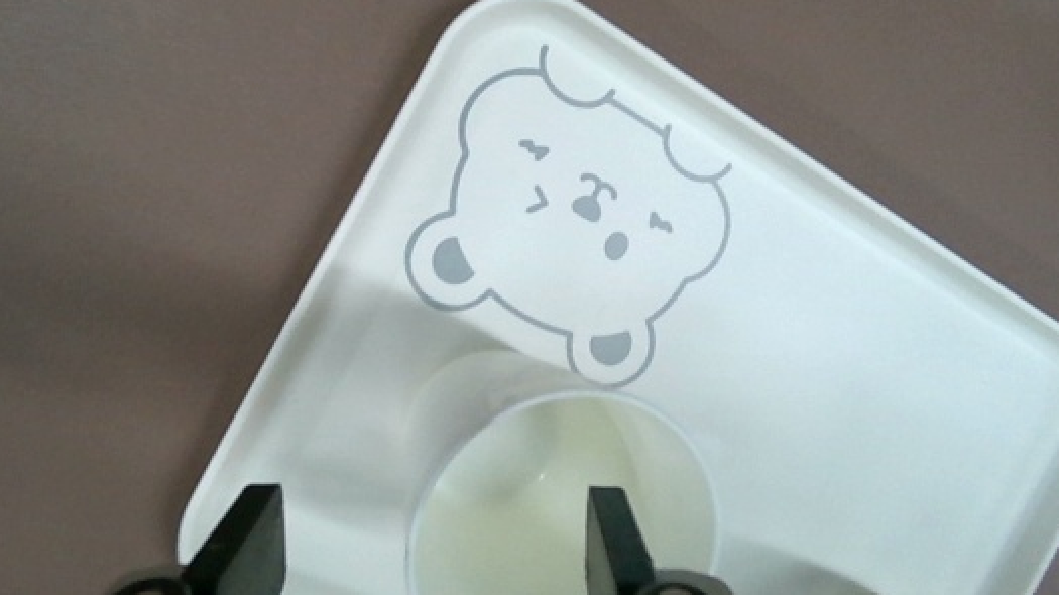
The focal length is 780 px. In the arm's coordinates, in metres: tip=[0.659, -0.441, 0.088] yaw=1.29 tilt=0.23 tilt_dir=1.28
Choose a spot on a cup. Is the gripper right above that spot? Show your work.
Cup: pixel (479, 424)
Spot straight below the gripper: (421, 516)
Error right in the picture ≈ 0.014 m
Error up in the picture ≈ 0.021 m
Picture right, in the arm's axes = (cos(yaw), sin(yaw)) = (cos(1.29), sin(1.29)) = (0.277, 0.961)
Picture up, in the arm's axes = (-sin(yaw), cos(yaw)) = (-0.961, 0.277)
Move = error right × picture right + error up × picture up = 0.014 × (0.277, 0.961) + 0.021 × (-0.961, 0.277) = (-0.016, 0.019) m
Goal = tip + move = (0.659, -0.441) + (-0.016, 0.019) = (0.643, -0.422) m
Length of the move = √((-0.016)² + 0.019²) = 0.025 m
Lined up (within 0.02 m)? 0.025 ≥ 0.02, so no
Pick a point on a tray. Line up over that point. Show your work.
Tray: pixel (563, 204)
Spot straight below the gripper: (421, 516)
Error right in the picture ≈ 0.059 m
Error up in the picture ≈ 0.069 m
Picture right, in the arm's axes = (cos(yaw), sin(yaw)) = (cos(1.29), sin(1.29)) = (0.277, 0.961)
Picture up, in the arm's axes = (-sin(yaw), cos(yaw)) = (-0.961, 0.277)
Move = error right × picture right + error up × picture up = 0.059 × (0.277, 0.961) + 0.069 × (-0.961, 0.277) = (-0.050, 0.076) m
Goal = tip + move = (0.659, -0.441) + (-0.050, 0.076) = (0.609, -0.365) m
Length of the move = √((-0.050)² + 0.076²) = 0.091 m
Already lined up (within 0.02 m)? 0.091 ≥ 0.02, so no
